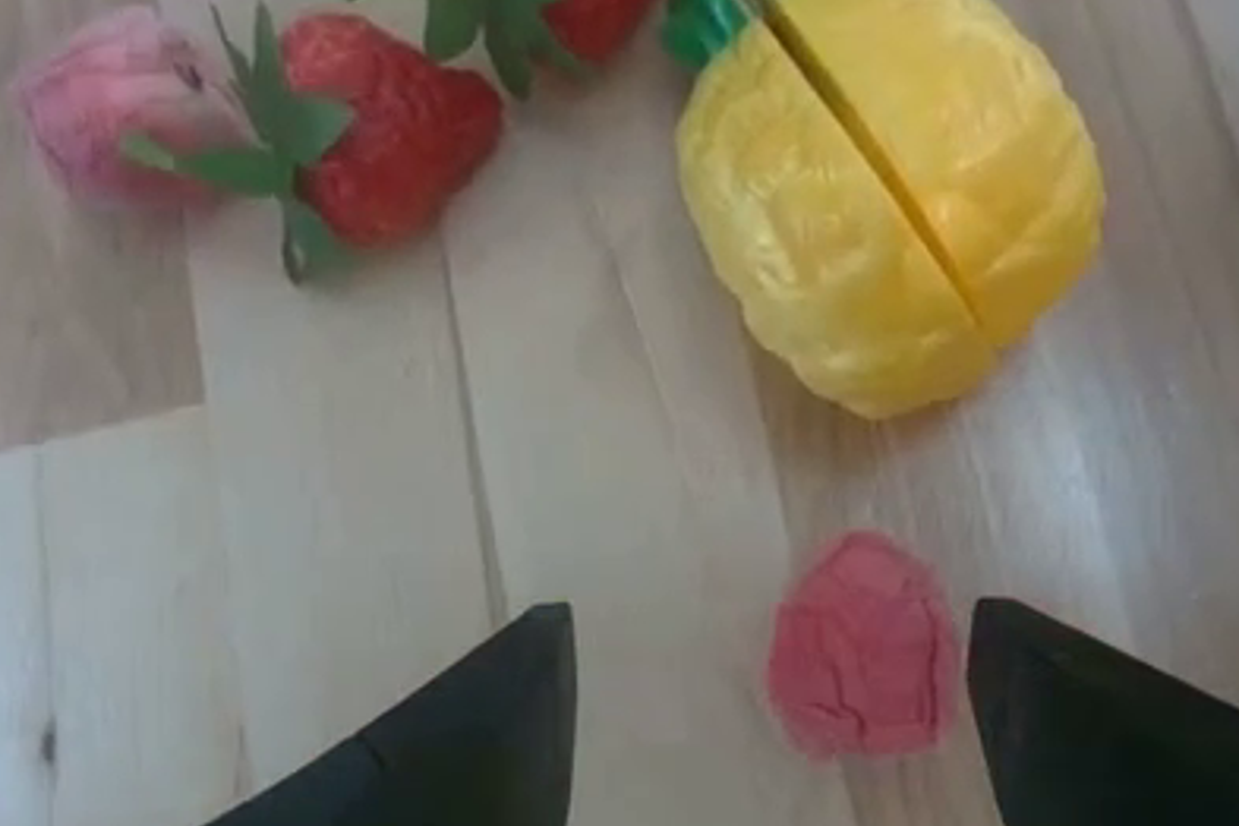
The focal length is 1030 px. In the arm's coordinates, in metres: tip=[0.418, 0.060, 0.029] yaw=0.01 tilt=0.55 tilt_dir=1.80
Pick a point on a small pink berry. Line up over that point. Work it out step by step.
Small pink berry: at (862, 647)
Spot straight below the gripper: (785, 639)
Gap right in the picture ≈ 0.010 m
Gap up in the picture ≈ -0.001 m
Picture right, in the arm's axes = (cos(yaw), sin(yaw)) = (cos(0.01), sin(0.01)) = (1.000, 0.010)
Picture up, in the arm's axes = (-sin(yaw), cos(yaw)) = (-0.010, 1.000)
Move = gap right × picture right + gap up × picture up = 0.010 × (1.000, 0.010) + (-0.001) × (-0.010, 1.000) = (0.010, -0.001) m
Goal = tip + move = (0.418, 0.060) + (0.010, -0.001) = (0.428, 0.059) m
Length of the move = √(0.010² + (-0.001)²) = 0.010 m
Lined up already (within 0.02 m)? 0.010 < 0.02, so yes
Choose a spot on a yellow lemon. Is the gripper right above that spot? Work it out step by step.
Yellow lemon: at (896, 178)
Spot straight below the gripper: (785, 639)
Gap right in the picture ≈ 0.014 m
Gap up in the picture ≈ 0.050 m
Picture right, in the arm's axes = (cos(yaw), sin(yaw)) = (cos(0.01), sin(0.01)) = (1.000, 0.010)
Picture up, in the arm's axes = (-sin(yaw), cos(yaw)) = (-0.010, 1.000)
Move = gap right × picture right + gap up × picture up = 0.014 × (1.000, 0.010) + 0.050 × (-0.010, 1.000) = (0.013, 0.050) m
Goal = tip + move = (0.418, 0.060) + (0.013, 0.050) = (0.431, 0.110) m
Length of the move = √(0.013² + 0.050²) = 0.052 m
Lined up (within 0.02 m)? 0.052 ≥ 0.02, so no
